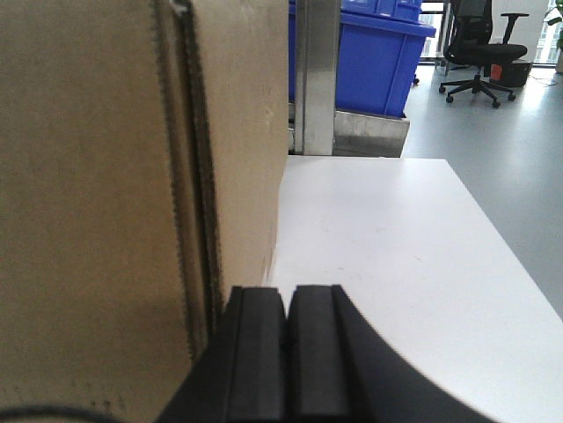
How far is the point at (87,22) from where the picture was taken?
Maybe 10.5 centimetres.
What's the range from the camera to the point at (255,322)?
It's roughly 9.1 centimetres from the lens.
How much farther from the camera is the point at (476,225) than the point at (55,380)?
I'd say 34.6 centimetres.
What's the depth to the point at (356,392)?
6.9 centimetres.
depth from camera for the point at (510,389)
Estimated at 30.7 centimetres.
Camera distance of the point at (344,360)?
8.0 centimetres from the camera.
